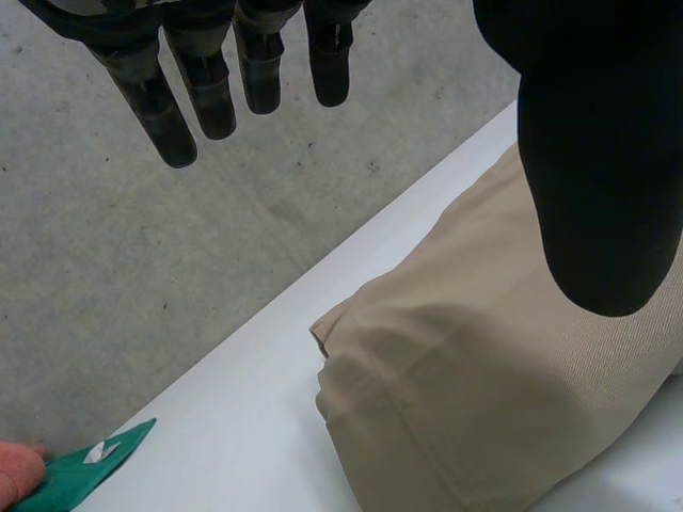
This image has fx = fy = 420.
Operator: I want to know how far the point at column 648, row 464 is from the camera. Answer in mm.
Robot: 149
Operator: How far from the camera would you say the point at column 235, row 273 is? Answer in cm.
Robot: 67.2
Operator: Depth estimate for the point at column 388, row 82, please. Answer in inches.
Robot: 30.1
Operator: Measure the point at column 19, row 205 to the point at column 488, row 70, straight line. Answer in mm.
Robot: 847
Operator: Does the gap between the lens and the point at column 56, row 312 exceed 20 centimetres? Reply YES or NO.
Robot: YES.
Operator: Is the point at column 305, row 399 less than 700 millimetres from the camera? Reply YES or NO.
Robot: YES.
